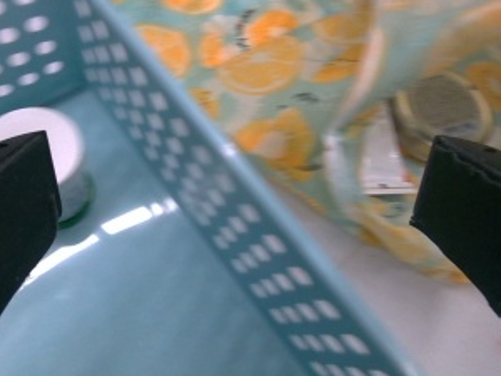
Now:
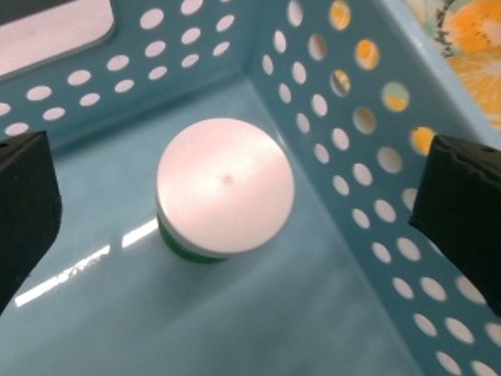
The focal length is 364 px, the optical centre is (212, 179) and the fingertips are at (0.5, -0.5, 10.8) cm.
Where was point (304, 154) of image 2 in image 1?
[136, 139]
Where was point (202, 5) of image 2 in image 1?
[16, 36]
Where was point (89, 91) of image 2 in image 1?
out of view
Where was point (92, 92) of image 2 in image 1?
out of view
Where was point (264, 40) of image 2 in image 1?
[82, 57]
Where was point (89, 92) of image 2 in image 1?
out of view
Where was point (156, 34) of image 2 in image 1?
out of view
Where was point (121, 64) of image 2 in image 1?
out of view
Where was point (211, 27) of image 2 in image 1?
[32, 51]
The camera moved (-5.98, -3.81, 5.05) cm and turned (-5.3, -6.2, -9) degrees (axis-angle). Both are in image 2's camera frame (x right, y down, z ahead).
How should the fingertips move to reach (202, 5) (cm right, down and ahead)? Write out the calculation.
Same point in image 1: (16, 36)
Lens distortion: small
Corrected for the turn = (16, 36) rotated by (5.3, 6.2, 9) degrees = (83, -23)
Shift in x = 83 − 202 = -119 px
Pixels from centre = 83 − 212 = -129 px
Depth = (focal length × move right − pixels from centre × move ahead) / shift = (364 × (-5.98) − (-129) × 5.05) / (-119) = (-2176.72 − (-651.45)) / (-119) = -1525.27 / (-119) = 12.8 cm
Right of the camera = (x − centre x) × depth / focal length = (202 − 212) × 12.8 / 364 = -0.4 cm
Down from the camera = (y − centre y) × depth / focal length = (5 − 179) × 12.8 / 364 = -6.1 cm
From the fingertips = (right, down, depth) − fingertips = (-0.4, -6.1, 12.8) − (0.5, -0.5, 10.8) = (-0.9, -5.6, 2.0) cm
Between the fingers? no
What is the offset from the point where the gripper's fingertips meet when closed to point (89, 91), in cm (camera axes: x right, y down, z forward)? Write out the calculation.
Same point in image 1: out of view, so can't triangulate
Depth ≈ 13.9 cm
Right of the camera = (x − centre x) × depth / focal length = (89 − 212) × 13.9 / 364 = -4.7 cm
Down from the camera = (y − centre y) × depth / focal length = (91 − 179) × 13.9 / 364 = -3.4 cm
From the fingertips = (right, down, depth) − fingertips = (-4.7, -3.4, 13.9) − (0.5, -0.5, 10.8) = (-5.2, -2.9, 3.1) cm
Between the fingers? no
